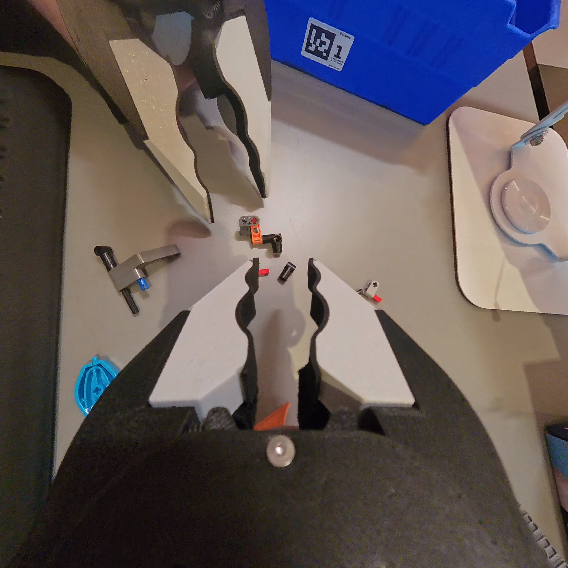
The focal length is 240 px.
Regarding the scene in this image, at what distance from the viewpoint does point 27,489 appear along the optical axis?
0.14 metres

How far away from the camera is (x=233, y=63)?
14.1 centimetres

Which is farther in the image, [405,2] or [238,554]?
[405,2]

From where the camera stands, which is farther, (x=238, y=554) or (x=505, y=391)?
(x=505, y=391)

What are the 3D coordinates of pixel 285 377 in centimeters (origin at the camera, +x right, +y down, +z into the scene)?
(0.1, 7.5, 19.4)

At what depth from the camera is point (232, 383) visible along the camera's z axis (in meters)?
0.07

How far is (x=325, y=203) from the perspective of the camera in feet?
0.74

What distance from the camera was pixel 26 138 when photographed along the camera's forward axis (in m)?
0.17

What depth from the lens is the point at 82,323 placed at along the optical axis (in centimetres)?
17.0

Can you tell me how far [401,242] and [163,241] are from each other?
0.703ft

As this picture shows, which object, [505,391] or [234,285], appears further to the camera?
[505,391]

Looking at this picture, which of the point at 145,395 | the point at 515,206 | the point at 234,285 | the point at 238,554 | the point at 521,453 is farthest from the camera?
the point at 515,206

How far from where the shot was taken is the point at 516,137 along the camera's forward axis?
11.07 inches

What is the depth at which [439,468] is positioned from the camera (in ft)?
0.17

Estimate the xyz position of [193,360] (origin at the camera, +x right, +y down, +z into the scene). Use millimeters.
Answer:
(-27, 23, 72)

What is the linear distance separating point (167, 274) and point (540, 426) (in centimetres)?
37.2

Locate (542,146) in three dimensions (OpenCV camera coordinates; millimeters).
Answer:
(303, -161, 285)

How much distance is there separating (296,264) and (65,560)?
0.618 ft

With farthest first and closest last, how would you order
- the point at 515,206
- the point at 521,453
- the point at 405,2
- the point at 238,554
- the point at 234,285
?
1. the point at 515,206
2. the point at 521,453
3. the point at 405,2
4. the point at 234,285
5. the point at 238,554

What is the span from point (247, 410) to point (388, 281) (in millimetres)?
164

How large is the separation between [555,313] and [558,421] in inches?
4.21

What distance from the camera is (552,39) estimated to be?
330 mm

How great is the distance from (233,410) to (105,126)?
0.24 metres
